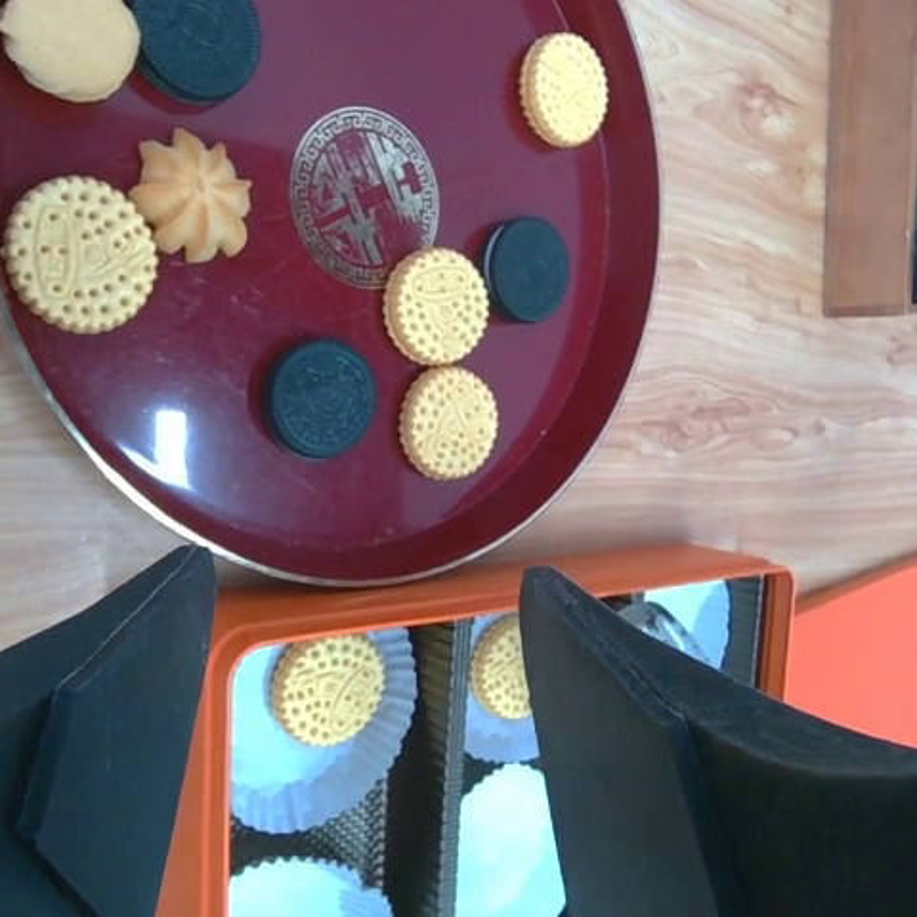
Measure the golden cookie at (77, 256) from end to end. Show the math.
Real size ~ 4.6 cm
Edge pixels: (29, 305), (130, 204)
Size in the image = sqrt((130 - 29)**2 + (305 - 204)**2) = 143 px
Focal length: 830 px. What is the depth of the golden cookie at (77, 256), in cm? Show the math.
Depth = focal length * real size / size in the image = 830 * 4.6 / 143 = 26.7 cm
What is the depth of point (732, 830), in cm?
6.1
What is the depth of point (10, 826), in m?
0.068
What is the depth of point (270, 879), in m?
0.310
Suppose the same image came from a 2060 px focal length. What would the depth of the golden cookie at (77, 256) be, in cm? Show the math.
Depth = focal length * real size / size in the image = 2060 * 4.6 / 143 = 66.3 cm
